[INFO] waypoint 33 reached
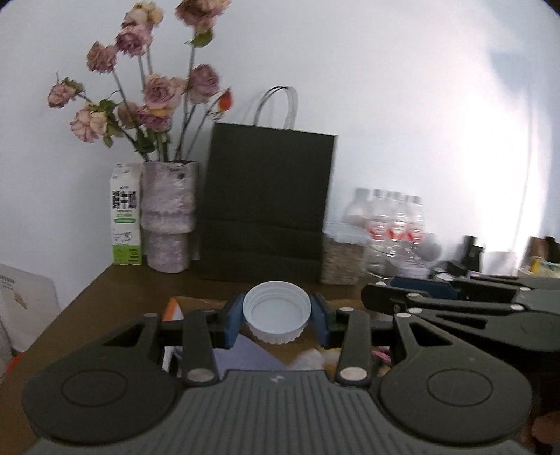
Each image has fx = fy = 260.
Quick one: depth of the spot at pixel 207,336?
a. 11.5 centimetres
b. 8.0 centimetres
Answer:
b.
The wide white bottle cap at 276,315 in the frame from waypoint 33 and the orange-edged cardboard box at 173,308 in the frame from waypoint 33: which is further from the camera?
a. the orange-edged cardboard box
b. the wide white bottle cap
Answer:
a.
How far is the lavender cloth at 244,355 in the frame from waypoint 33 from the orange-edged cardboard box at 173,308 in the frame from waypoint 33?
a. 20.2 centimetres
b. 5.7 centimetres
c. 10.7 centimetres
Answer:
c.
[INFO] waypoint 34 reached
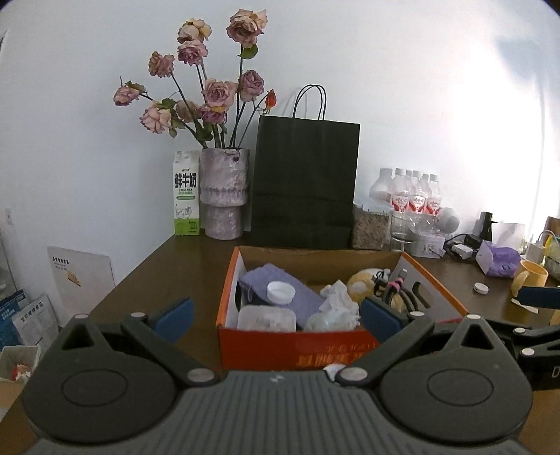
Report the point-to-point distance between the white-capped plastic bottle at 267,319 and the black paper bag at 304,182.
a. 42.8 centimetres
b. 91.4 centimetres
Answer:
a.
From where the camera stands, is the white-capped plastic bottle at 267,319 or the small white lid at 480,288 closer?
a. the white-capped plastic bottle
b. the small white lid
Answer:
a.
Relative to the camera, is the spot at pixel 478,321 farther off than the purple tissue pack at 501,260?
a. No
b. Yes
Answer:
a.
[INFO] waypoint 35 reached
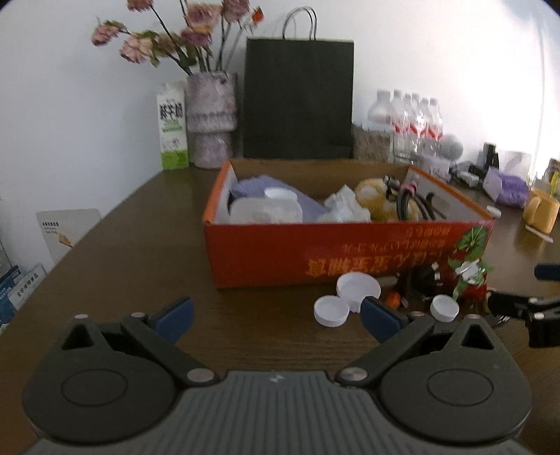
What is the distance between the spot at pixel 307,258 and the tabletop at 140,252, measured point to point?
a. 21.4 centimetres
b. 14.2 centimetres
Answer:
a.
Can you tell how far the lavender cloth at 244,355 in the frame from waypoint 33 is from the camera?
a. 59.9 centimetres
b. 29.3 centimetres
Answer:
b.
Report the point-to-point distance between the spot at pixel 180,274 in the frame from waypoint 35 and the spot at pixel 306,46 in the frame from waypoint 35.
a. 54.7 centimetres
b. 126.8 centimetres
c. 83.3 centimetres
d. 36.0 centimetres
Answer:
a.
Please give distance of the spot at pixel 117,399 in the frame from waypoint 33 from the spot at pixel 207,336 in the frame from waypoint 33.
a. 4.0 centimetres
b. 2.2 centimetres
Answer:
a.
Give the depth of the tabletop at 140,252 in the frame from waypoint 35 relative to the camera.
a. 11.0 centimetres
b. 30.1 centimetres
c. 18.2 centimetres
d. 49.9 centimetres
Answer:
b.
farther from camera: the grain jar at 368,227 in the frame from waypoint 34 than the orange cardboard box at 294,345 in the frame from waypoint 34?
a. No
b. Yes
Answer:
b.
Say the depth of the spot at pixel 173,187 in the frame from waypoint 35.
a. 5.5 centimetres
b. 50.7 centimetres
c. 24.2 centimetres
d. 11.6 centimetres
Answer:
b.
